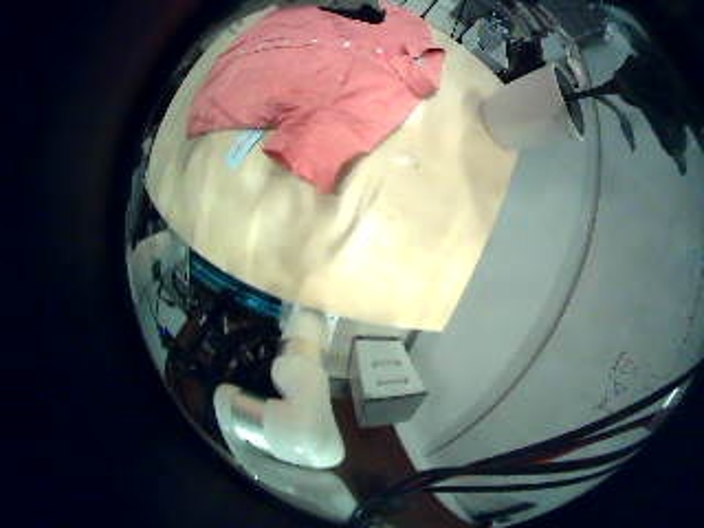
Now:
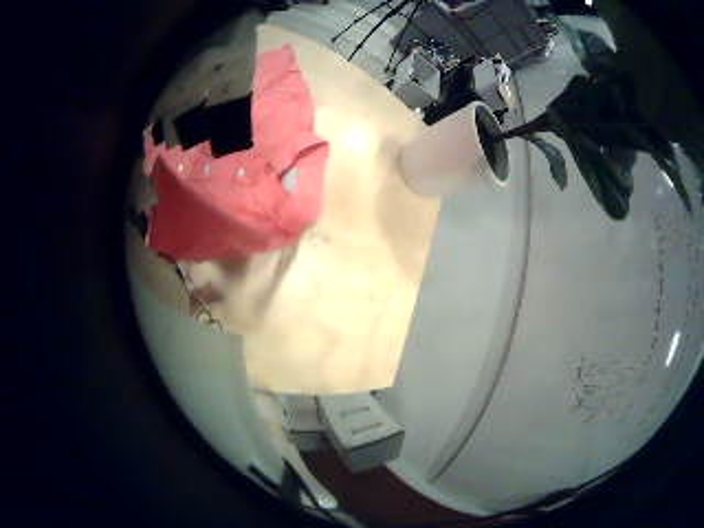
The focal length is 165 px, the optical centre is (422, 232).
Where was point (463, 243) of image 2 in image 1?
[528, 213]
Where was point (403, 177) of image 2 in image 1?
[485, 126]
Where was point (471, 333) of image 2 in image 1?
[522, 305]
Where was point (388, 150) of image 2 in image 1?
[471, 100]
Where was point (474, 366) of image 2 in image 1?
[516, 339]
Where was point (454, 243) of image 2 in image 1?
[519, 212]
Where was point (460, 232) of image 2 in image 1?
[527, 201]
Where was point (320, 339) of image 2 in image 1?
[391, 264]
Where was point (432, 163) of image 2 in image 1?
[516, 112]
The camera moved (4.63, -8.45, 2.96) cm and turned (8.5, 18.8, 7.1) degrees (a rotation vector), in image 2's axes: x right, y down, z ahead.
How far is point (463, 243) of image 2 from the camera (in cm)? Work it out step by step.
In image 1: (528, 213)
Lens distortion: too large to triangulate
Estimated depth ≈ 89.3 cm
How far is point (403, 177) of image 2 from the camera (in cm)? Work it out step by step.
In image 1: (485, 126)
Lens distortion: too large to triangulate
Estimated depth ≈ 39.1 cm
